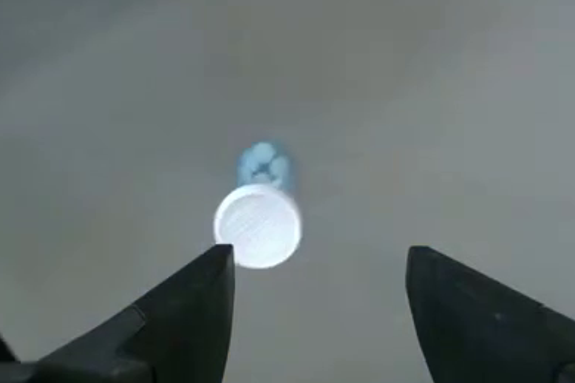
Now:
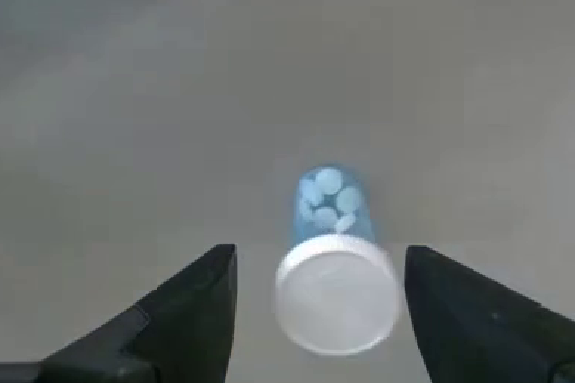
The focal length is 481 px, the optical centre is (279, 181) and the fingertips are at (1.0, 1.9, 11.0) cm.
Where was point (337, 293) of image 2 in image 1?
[257, 223]
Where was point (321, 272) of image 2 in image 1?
[247, 207]
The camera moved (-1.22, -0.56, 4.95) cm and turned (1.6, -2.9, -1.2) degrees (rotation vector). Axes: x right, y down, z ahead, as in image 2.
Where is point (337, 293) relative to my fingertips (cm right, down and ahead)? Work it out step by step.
Same point in image 1: (257, 223)
Lens distortion: small
With the camera's turn undone = (257, 223) rotated by (-1.6, 2.9, 1.2) degrees = (280, 236)
Parallax in x = 280 − 337 = -57 px
Pixels from centre = 280 − 279 = 1 px
Depth = (focal length × move right − pixels from centre × move ahead) / parallax = (481 × (-1.22) − 1 × 4.95) / (-57) = (-586.82 − 4.95) / (-57) = -591.77 / (-57) = 10.4 cm
Right of the camera = (x − centre x) × depth / focal length = (337 − 279) × 10.4 / 481 = 1.3 cm
Down from the camera = (y − centre y) × depth / focal length = (293 − 181) × 10.4 / 481 = 2.4 cm
Offset = (right, down, depth) − fingertips = (1.3, 2.4, 10.4) − (1.0, 1.9, 11.0) = (0.3, 0.5, -0.6) cm
If I closed now, would that point be between the fingertips? yes
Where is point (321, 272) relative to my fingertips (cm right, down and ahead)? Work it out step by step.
Same point in image 1: (247, 207)
Lens distortion: small
With the camera's turn undone = (247, 207) rotated by (-1.6, 2.9, 1.2) degrees = (271, 220)
Parallax in y = 220 − 272 = -52 px
Pixels from centre = 220 − 181 = 39 px
Depth = (focal length × move down − pixels from centre × move ahead) / parallax = (481 × (-0.56) − 39 × 4.95) / (-52) = (-269.36 − 193.05) / (-52) = -462.41 / (-52) = 8.9 cm
Right of the camera = (x − centre x) × depth / focal length = (321 − 279) × 8.9 / 481 = 0.8 cm
Down from the camera = (y − centre y) × depth / focal length = (272 − 181) × 8.9 / 481 = 1.7 cm
Offset = (right, down, depth) − fingertips = (0.8, 1.7, 8.9) − (1.0, 1.9, 11.0) = (-0.2, -0.2, -2.1) cm
If I closed now, would that point be between the fingertips? yes
